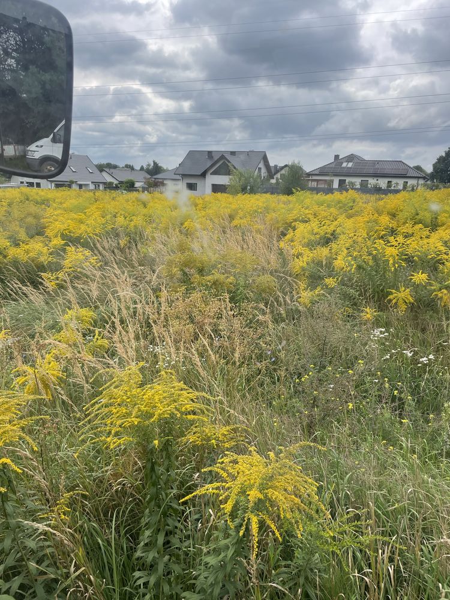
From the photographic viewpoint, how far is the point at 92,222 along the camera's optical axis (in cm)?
872

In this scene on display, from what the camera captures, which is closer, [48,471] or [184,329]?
[48,471]

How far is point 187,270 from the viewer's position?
17.5 ft

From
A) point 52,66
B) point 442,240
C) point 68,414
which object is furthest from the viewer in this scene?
point 442,240

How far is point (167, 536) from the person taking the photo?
1.87 meters

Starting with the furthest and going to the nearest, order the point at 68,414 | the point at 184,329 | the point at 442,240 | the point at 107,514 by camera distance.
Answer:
the point at 442,240 > the point at 184,329 > the point at 68,414 > the point at 107,514

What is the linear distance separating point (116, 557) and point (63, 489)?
16.2 inches

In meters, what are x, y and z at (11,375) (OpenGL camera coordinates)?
(-1.63, -0.58, -3.04)

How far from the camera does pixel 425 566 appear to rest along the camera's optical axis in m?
1.71

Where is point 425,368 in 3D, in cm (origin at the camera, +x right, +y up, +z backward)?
(194, -67, -386)

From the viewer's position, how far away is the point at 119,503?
2154mm

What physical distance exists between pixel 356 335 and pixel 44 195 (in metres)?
17.2

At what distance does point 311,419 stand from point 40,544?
1.95 m

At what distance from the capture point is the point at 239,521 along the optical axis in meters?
1.48

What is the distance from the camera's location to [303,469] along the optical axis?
7.57 feet

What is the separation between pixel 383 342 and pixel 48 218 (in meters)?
8.61

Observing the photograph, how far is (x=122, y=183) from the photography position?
46.4 meters

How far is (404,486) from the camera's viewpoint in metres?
2.11

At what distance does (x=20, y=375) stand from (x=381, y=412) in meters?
2.84

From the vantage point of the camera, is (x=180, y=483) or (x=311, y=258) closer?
(x=180, y=483)

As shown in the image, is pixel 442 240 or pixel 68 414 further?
pixel 442 240

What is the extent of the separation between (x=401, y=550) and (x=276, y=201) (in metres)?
13.7

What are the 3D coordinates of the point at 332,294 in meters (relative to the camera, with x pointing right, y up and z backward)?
(1.35, 0.06, -5.01)
